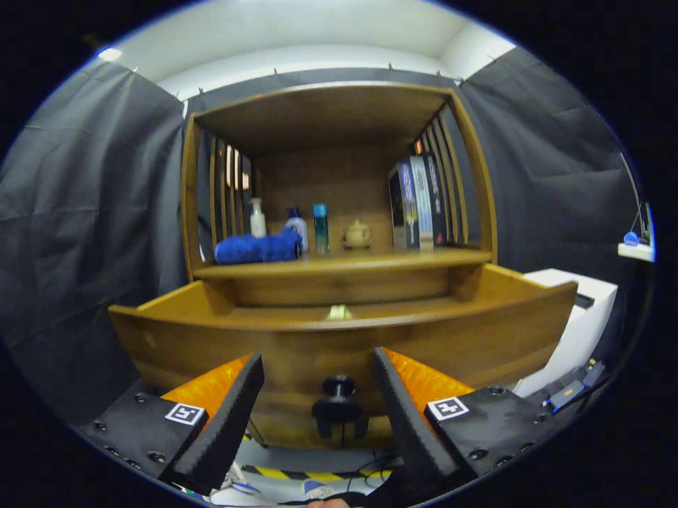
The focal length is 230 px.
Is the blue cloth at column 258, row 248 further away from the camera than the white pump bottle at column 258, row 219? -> nope
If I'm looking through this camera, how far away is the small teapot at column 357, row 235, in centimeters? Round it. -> around 65 cm
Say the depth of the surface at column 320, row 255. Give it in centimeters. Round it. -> around 57 cm
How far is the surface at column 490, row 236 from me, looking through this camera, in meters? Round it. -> around 0.35 m
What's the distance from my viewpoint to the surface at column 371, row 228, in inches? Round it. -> around 29 in
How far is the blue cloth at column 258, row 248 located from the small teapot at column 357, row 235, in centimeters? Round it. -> around 30 cm
